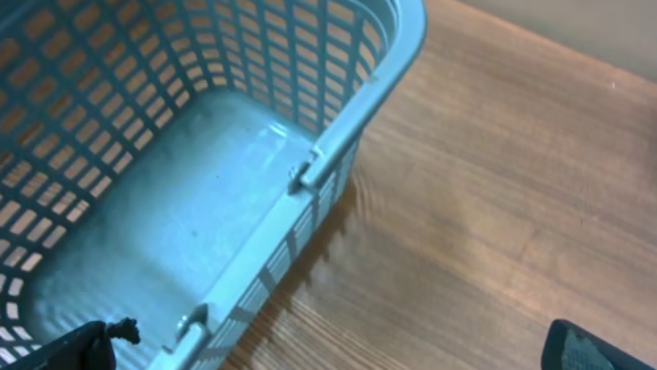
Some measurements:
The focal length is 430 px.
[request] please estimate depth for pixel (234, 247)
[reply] Roughly 48.3 cm
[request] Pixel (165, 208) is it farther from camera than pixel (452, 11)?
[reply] No
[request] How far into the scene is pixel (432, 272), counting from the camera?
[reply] Roughly 49.7 cm
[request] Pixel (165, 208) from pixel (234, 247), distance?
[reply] Roughly 9.7 cm
